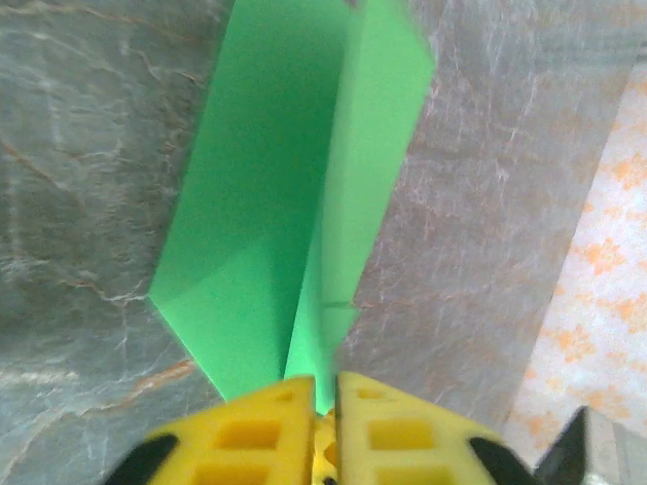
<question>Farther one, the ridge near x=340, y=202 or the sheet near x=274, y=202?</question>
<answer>The ridge.</answer>
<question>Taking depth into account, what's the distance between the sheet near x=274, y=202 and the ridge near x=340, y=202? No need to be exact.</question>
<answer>Approx. 4 cm.</answer>
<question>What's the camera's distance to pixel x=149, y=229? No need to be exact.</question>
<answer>Approx. 11 cm.</answer>
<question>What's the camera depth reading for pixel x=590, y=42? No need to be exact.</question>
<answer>Approx. 39 cm.</answer>
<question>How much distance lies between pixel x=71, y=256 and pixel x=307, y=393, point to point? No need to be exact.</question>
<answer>Approx. 6 cm.</answer>
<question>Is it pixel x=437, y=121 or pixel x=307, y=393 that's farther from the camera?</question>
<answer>Pixel x=437, y=121.</answer>
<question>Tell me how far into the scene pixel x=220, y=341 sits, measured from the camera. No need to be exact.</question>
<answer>Approx. 14 cm.</answer>
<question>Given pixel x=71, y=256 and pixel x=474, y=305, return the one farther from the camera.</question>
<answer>Pixel x=474, y=305.</answer>
